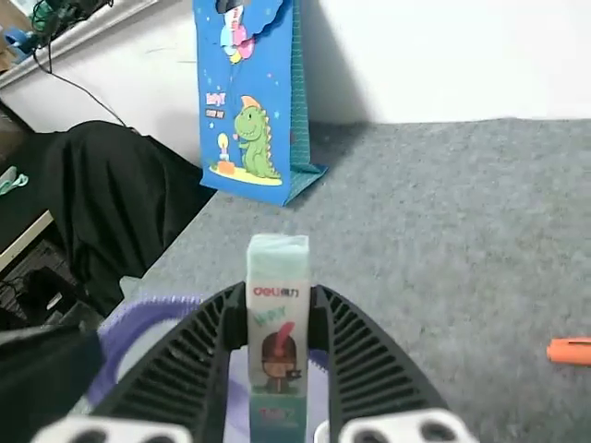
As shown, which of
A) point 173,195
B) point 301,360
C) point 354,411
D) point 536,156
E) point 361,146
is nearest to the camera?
point 354,411

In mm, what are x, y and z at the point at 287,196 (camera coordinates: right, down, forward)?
(-3, -26, 519)

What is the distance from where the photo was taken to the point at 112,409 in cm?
8.0

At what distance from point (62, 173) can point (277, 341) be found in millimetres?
906

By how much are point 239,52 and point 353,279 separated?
1.125 feet

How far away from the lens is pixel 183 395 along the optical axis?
0.085 metres

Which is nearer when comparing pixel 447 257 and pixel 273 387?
pixel 273 387

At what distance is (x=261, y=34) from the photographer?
1.701 ft

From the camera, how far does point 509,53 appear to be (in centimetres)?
40.0

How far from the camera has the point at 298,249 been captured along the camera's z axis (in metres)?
0.118

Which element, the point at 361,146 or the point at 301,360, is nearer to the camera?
the point at 301,360

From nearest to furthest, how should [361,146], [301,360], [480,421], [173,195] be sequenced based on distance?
[301,360] → [480,421] → [361,146] → [173,195]

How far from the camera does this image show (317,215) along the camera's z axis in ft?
1.576

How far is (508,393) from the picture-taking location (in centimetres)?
26.6

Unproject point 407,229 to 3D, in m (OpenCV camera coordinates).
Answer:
(0.112, 0.012, 0.399)

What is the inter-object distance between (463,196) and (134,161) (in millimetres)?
662

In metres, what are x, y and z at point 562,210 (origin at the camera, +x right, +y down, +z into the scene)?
(0.214, -0.005, 0.331)

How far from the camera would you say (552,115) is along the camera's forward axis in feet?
1.320

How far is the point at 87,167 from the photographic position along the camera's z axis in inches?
35.00

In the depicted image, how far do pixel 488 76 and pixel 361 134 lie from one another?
0.163 meters

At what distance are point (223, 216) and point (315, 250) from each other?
0.184 meters

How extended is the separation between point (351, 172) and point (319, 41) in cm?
16.9
